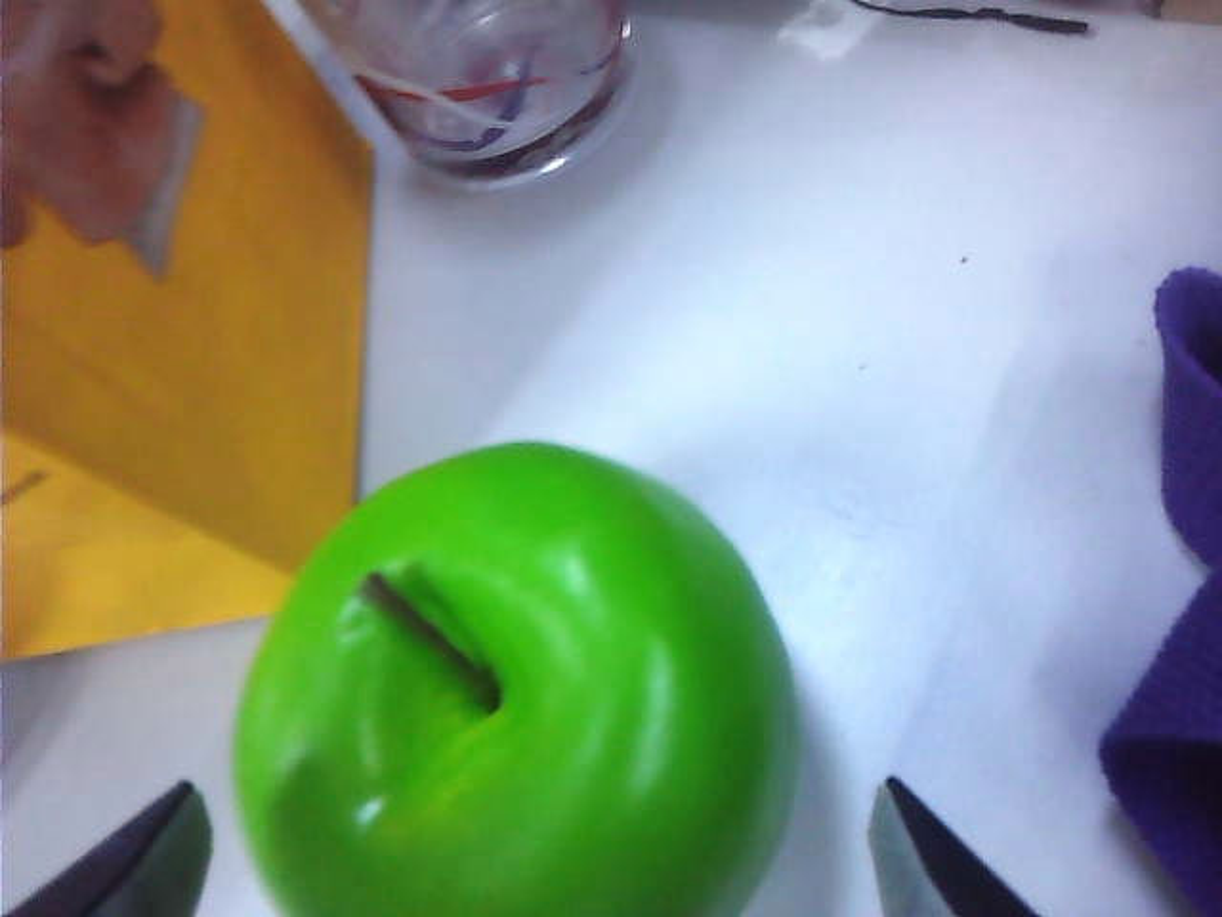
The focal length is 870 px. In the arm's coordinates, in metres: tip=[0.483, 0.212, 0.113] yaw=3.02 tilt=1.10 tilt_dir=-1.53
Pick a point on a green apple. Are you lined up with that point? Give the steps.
Green apple: at (518, 690)
Going straight down, the gripper lands at: (559, 802)
Gap right in the picture ≈ -0.007 m
Gap up in the picture ≈ 0.013 m
Picture right, in the arm's axes = (cos(yaw), sin(yaw)) = (cos(3.02), sin(3.02)) = (-0.993, 0.121)
Picture up, in the arm's axes = (-sin(yaw), cos(yaw)) = (-0.121, -0.993)
Move = gap right × picture right + gap up × picture up = -0.007 × (-0.993, 0.121) + 0.013 × (-0.121, -0.993) = (0.005, -0.014) m
Target = tip + move = (0.483, 0.212) + (0.005, -0.014) = (0.488, 0.198) m
Length of the move = √(0.005² + (-0.014)²) = 0.015 m
Lined up (within 0.02 m)? 0.015 < 0.02, so yes
